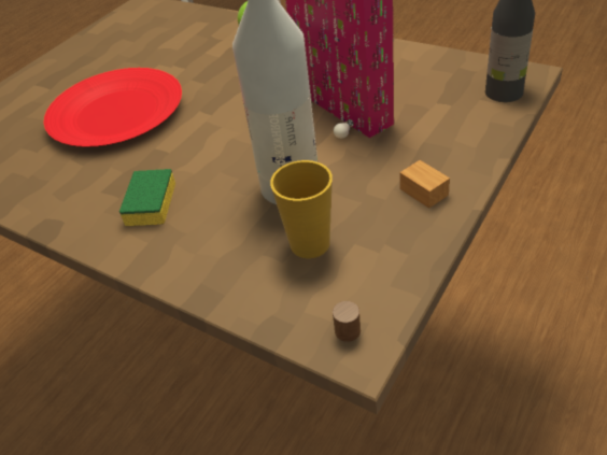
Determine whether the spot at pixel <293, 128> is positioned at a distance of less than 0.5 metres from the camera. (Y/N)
N
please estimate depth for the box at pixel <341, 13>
0.885 metres
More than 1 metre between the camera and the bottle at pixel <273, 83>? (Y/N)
N
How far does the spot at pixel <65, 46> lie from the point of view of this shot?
1.333 metres
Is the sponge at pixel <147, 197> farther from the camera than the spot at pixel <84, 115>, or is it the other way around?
the spot at pixel <84, 115>
